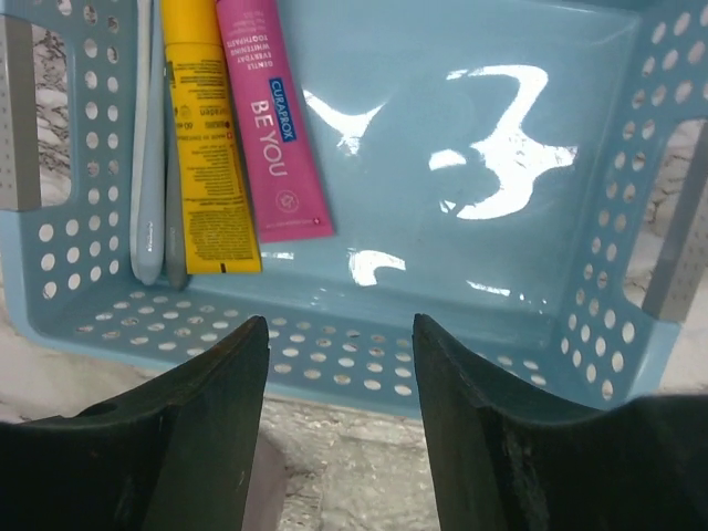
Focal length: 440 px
### How far is the pink tube from the closed-fingertip point along each camera axis (x forward, y right, z down)? Report x, y, z in mm, measured from the fingertips.
(95, -35, -65)

### Find x, y, z, in mm, such that the yellow toothpaste is at the fingertip point plus (x, y, z) along the camera axes x forward, y right, z down.
(108, -76, -39)

